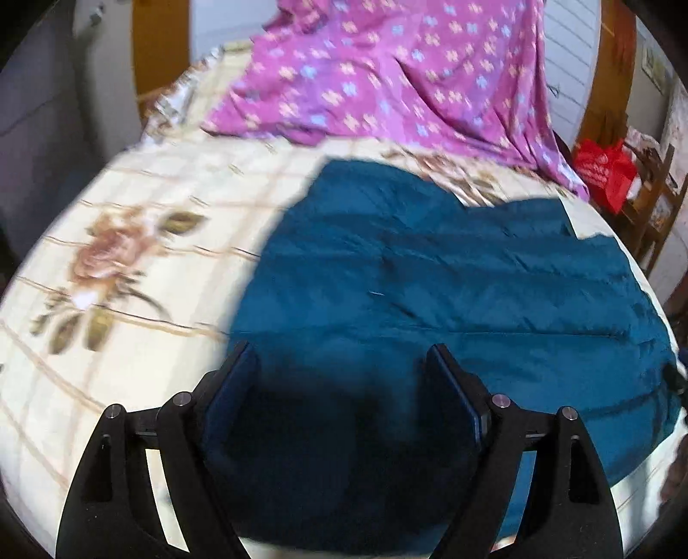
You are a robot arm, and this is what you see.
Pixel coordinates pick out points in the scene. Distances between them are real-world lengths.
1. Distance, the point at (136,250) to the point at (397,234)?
0.304m.
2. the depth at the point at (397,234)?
0.193m.
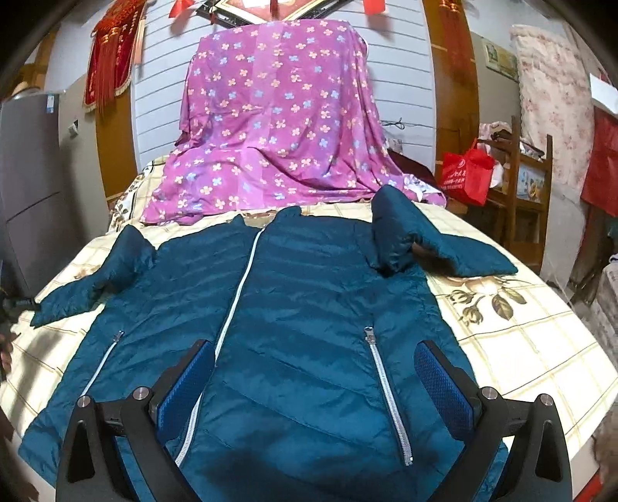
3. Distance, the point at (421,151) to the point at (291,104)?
0.747m.
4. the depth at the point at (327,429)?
0.164m.
